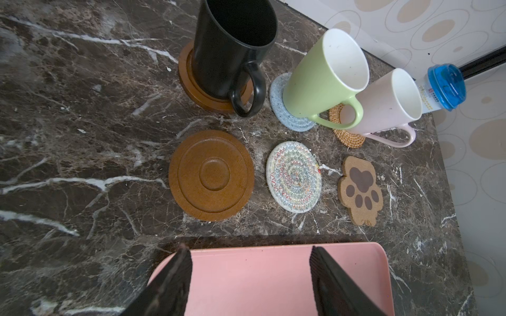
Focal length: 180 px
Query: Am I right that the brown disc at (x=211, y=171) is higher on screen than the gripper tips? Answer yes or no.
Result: Yes
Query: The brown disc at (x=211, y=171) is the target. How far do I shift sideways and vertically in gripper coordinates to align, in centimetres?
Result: 5.0cm left; 3.0cm down
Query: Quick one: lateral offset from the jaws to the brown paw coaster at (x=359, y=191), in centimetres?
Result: 20.5cm right
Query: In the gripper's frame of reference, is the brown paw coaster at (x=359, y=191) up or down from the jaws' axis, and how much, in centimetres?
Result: 11.6cm down
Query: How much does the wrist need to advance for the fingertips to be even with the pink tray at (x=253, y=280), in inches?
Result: Approximately 2.9in
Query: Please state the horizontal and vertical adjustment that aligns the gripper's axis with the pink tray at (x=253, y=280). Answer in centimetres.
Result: 0.4cm right; 14.3cm down
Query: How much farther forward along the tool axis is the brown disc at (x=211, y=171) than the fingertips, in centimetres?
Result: Approximately 13.3cm
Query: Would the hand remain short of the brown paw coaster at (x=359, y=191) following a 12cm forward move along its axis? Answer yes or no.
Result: Yes
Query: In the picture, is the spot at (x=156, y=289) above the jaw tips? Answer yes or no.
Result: No
